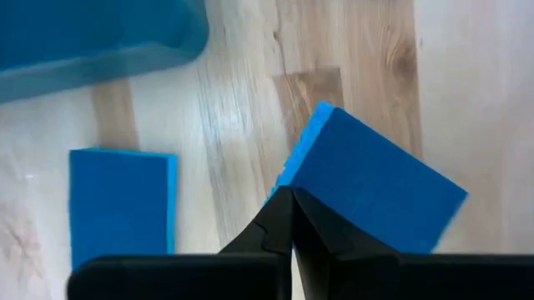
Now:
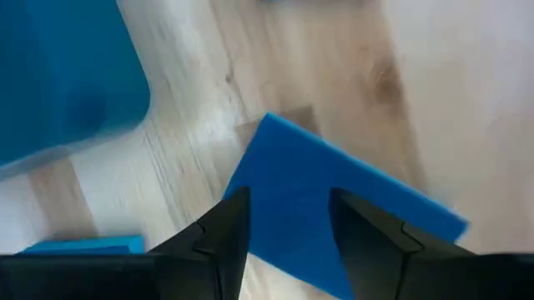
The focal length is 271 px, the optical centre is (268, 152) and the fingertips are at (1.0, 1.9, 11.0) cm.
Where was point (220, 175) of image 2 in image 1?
[254, 115]
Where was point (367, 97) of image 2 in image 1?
[386, 70]
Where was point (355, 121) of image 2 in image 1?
[373, 87]
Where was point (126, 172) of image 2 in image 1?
[174, 99]
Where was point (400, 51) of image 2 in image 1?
[419, 36]
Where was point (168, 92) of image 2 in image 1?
[223, 39]
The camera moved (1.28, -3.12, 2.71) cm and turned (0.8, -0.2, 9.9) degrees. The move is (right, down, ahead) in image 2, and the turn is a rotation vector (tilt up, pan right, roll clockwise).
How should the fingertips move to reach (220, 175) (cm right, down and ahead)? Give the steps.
In image 1: (254, 115)
Lens distortion: small
With the camera's turn undone = (254, 115) rotated by (-0.8, 0.2, -9.9) degrees = (249, 122)
Disparity in y = 122 - 175 = -53 px
Pixels from centre = 122 - 152 = -30 px
Depth = (focal length * move down - pixels from centre * move ahead) / disparity = (271 * (-3.12) - (-30) * 2.71) / (-53) = (-845.52 - (-81.3)) / (-53) = -764.22 / (-53) = 14.4 cm
Right of the camera = (x - centre x) * depth / focal length = (220 - 268) * 14.4 / 271 = -2.6 cm
Down from the camera = (y - centre y) * depth / focal length = (175 - 152) * 14.4 / 271 = 1.2 cm
Offset = (right, down, depth) - fingertips = (-2.6, 1.2, 14.4) - (1.0, 1.9, 11.0) = (-3.6, -0.7, 3.4) cm
If I closed now, would that point be between the fingertips? no
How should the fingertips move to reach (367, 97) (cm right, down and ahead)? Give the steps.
In image 1: (386, 70)
Lens distortion: small
With the camera's turn undone = (386, 70) rotated by (-0.8, 0.2, -9.9) degrees = (371, 55)
Disparity in y = 55 - 97 = -42 px
Pixels from centre = 55 - 152 = -97 px
Depth = (focal length * move down - pixels from centre * move ahead) / disparity = (271 * (-3.12) - (-97) * 2.71) / (-42) = (-845.52 - (-262.87)) / (-42) = -582.65 / (-42) = 13.9 cm
Right of the camera = (x - centre x) * depth / focal length = (367 - 268) * 13.9 / 271 = 5.1 cm
Down from the camera = (y - centre y) * depth / focal length = (97 - 152) * 13.9 / 271 = -2.8 cm
Offset = (right, down, depth) - fingertips = (5.1, -2.8, 13.9) - (1.0, 1.9, 11.0) = (4.1, -4.7, 2.9) cm
If I closed now, would that point be between the fingertips? no
